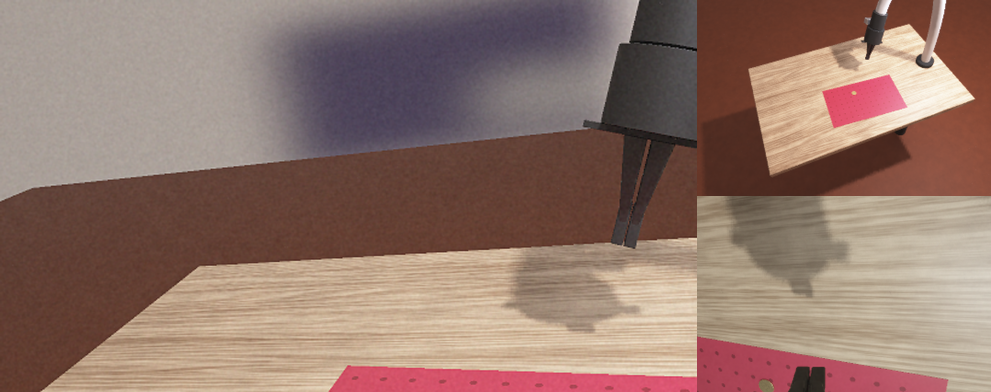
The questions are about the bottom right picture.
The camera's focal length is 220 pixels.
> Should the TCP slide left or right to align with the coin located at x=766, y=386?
I'm going with left.
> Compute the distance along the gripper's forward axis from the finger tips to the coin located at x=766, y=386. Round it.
The coin located at x=766, y=386: 0.13 metres.
